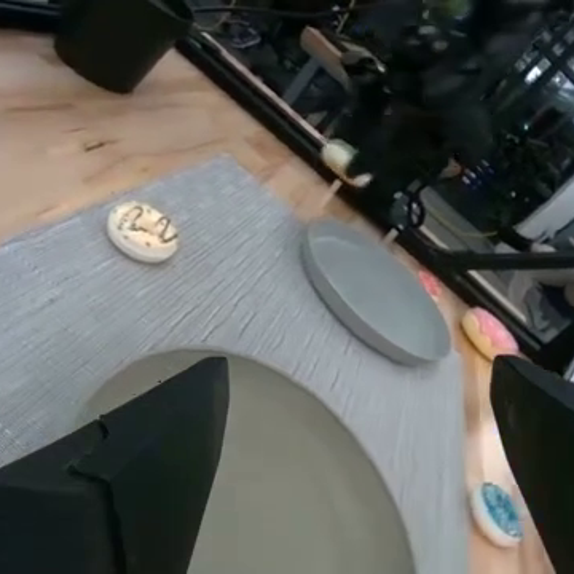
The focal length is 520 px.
**Would it be wrong to say the white-iced sprinkled donut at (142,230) is in the right half of the picture?**
Yes.

**If the image were rotated 180 degrees, which side would the white-iced sprinkled donut be on, right or left?**
Right.

